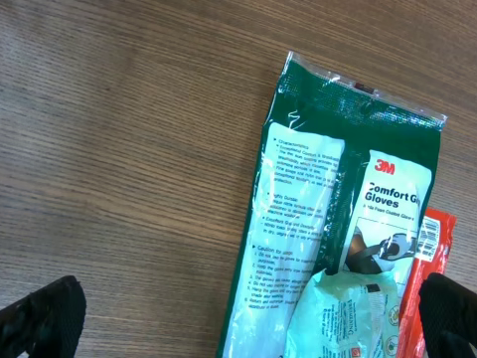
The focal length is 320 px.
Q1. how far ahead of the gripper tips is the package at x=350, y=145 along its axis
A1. 13.0 cm

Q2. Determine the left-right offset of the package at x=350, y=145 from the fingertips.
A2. 6.3 cm to the right

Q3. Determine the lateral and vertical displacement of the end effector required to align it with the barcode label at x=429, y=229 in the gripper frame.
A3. 13.0 cm to the right, then 6.5 cm down

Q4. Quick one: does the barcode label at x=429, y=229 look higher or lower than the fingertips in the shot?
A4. higher

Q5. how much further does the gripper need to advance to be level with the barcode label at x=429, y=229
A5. 12.7 cm

